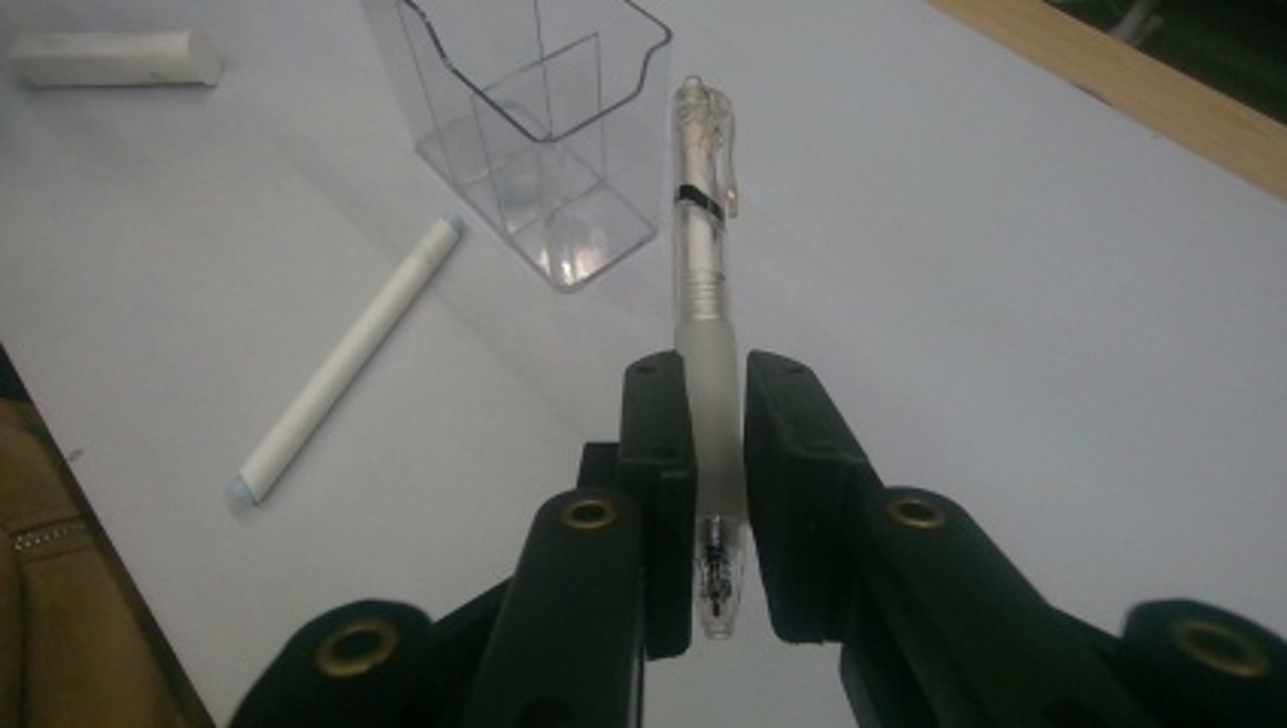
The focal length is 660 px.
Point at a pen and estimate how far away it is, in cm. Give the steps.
Pixel: (295, 423)
Opposite edges: (238, 502), (453, 215)
Apparent span = sqrt((453 - 238)**2 + (502 - 215)**2) = 359 px
Actual span ~ 14.7 cm
Distance = focal length * actual span / apparent span = 660 * 14.7 / 359 = 27.0 cm
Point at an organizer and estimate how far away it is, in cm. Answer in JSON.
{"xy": [529, 80], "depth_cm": 24.9}
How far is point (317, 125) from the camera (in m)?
0.342
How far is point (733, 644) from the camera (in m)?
0.225
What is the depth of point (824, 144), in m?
0.349
